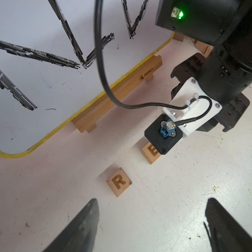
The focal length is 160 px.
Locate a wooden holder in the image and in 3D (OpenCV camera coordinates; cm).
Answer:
[122, 91], at (-0.4, -5.7, 27.6)

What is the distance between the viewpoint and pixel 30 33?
18.6 cm

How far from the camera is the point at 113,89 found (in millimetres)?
275

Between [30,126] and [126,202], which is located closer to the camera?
[30,126]

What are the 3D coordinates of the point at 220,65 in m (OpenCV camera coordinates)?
(0.103, -0.062, 0.152)

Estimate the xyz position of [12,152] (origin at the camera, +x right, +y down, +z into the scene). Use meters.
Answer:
(-0.147, 0.032, 0.237)

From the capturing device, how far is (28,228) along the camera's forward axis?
0.27 metres

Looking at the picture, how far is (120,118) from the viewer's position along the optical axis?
315mm

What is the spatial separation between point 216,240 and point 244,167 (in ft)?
0.88

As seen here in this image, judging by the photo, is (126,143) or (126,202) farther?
(126,143)

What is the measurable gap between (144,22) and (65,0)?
0.407ft

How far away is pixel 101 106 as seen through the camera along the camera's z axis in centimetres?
26.7

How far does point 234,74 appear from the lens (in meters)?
0.14

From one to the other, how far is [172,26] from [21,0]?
0.15m

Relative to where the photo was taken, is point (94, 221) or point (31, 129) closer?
point (94, 221)

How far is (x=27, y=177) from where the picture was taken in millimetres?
292

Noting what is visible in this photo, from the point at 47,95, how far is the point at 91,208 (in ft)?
0.58

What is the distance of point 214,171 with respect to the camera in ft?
0.90
